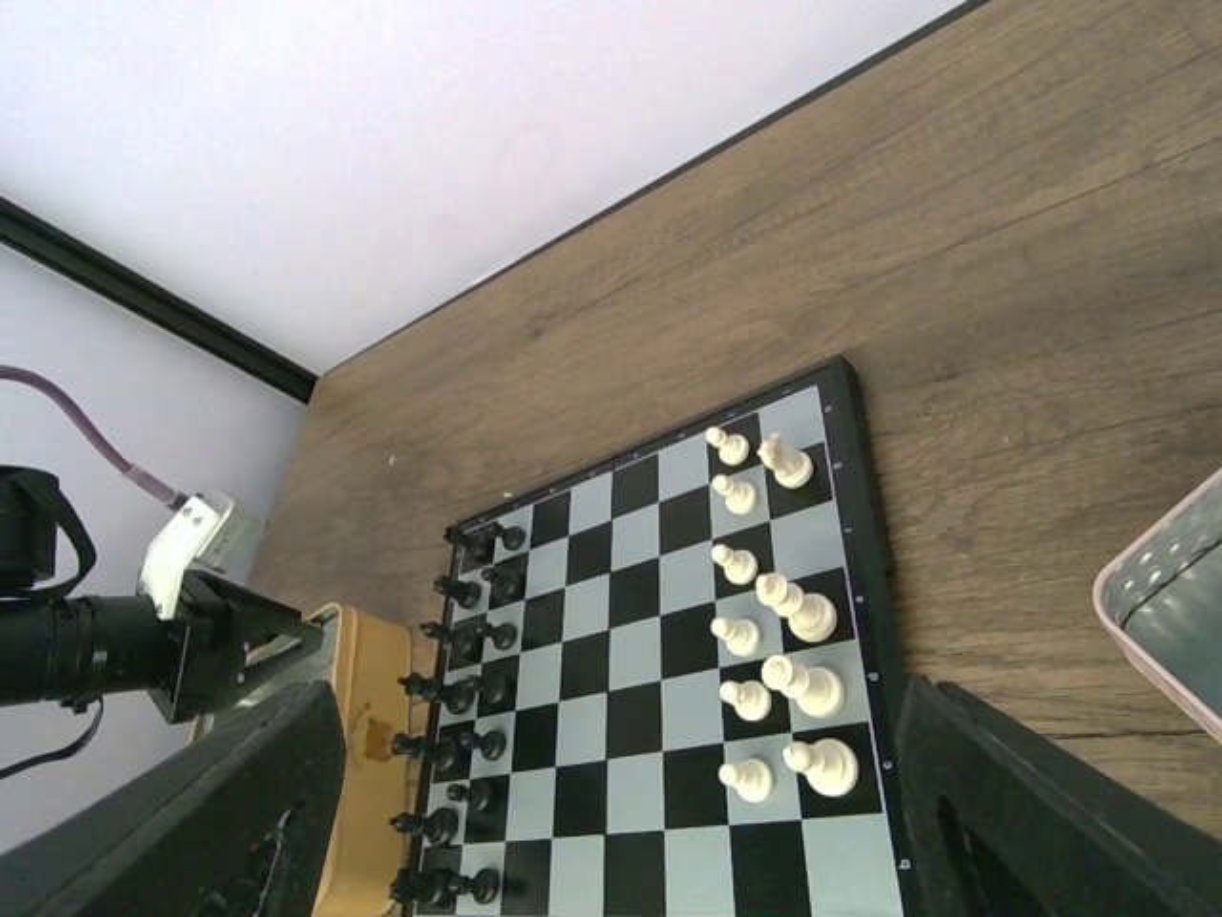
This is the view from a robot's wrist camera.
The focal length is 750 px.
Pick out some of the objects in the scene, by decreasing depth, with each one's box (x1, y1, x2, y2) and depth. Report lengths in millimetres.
1. black chess piece: [443, 525, 495, 564]; 475 mm
2. black chess piece: [433, 575, 481, 609]; 455 mm
3. black chess piece: [483, 522, 525, 550]; 455 mm
4. black chess piece: [481, 567, 525, 602]; 438 mm
5. black chess piece: [397, 672, 479, 714]; 420 mm
6. black chess piece: [391, 734, 458, 770]; 405 mm
7. black chess piece: [456, 728, 508, 760]; 388 mm
8. black chess piece: [390, 806, 458, 846]; 386 mm
9. black chess piece: [447, 781, 495, 812]; 380 mm
10. white chess piece: [705, 426, 750, 466]; 371 mm
11. white chess piece: [712, 474, 758, 516]; 354 mm
12. white chess piece: [758, 434, 813, 489]; 338 mm
13. black and white chessboard: [411, 359, 916, 917]; 334 mm
14. white chess piece: [710, 544, 758, 585]; 334 mm
15. white chess piece: [710, 617, 762, 657]; 316 mm
16. white chess piece: [720, 680, 771, 722]; 305 mm
17. white chess piece: [756, 573, 836, 644]; 298 mm
18. white chess piece: [718, 758, 775, 802]; 289 mm
19. white chess piece: [762, 655, 846, 718]; 283 mm
20. white chess piece: [783, 739, 859, 797]; 268 mm

